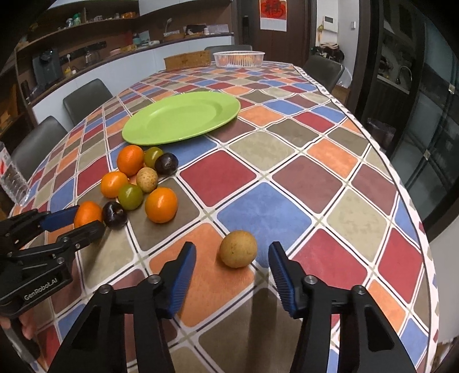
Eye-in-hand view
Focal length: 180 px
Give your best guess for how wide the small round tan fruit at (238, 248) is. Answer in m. Maybe 0.027m.
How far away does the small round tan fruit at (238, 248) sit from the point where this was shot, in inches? Depth: 4.6in.
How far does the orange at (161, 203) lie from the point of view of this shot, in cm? Around 14.5cm.
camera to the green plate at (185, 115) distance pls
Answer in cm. Roughly 29.6cm from the viewpoint.
